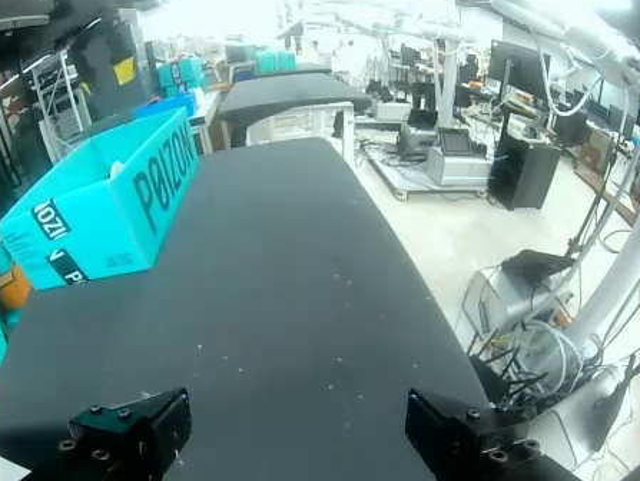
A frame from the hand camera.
**Question:** What's the straight distance from the shoebox at (105, 212) over to the spot at (272, 288)?
**Answer:** about 9.9in

**Question:** Please report the distance between the lens and the shoebox at (105, 212).
**Answer:** about 12.9in

**Question:** depth of the spot at (122, 325)
**Answer:** about 12.7in

**Question:** Along the viewing direction, how far away is the spot at (272, 288)?
**Answer:** about 14.5in

**Question:** Roughly how far is the spot at (262, 103) from the spot at (451, 181) in the actual scene?
**Answer:** about 51.5in

**Question:** Find the depth of the spot at (262, 103).
**Answer:** about 48.8in

**Question:** What's the range from the camera to the spot at (297, 421)?
**Answer:** about 9.3in

